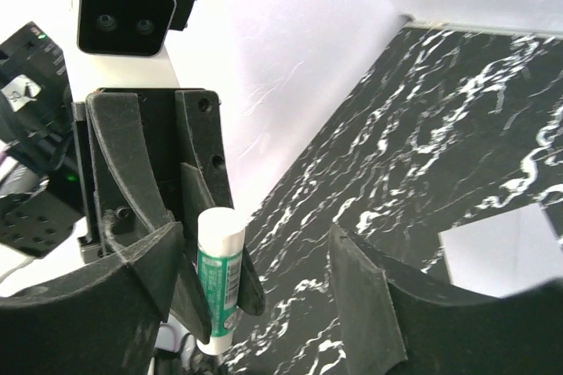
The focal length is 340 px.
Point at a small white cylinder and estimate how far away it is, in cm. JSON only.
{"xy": [221, 221], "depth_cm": 13.8}
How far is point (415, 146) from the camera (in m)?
0.526
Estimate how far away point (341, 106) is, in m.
0.714
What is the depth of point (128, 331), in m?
0.094
